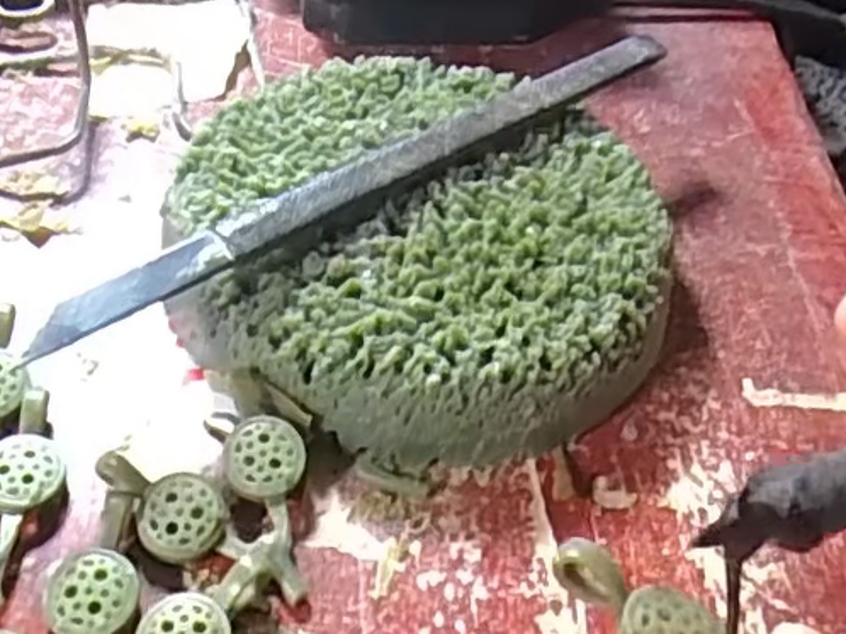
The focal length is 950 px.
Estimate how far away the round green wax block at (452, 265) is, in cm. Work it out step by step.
Endpoints: (163, 245), (673, 245)
Physical span ≈ 10.7 cm
Apparent span = 673 − 163 = 510 px
Distance from the camera = focal length × physical span / apparent span = 950 × 10.7 / 510 = 19.9 cm
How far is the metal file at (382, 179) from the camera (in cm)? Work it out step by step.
Endpoints: (30, 345), (657, 41)
Physical span ≈ 14.1 cm
Apparent span = √((657 − 30)² + (345 − 41)²) = 697 px
Distance from the camera = focal length × physical span / apparent span = 950 × 14.1 / 697 = 19.2 cm
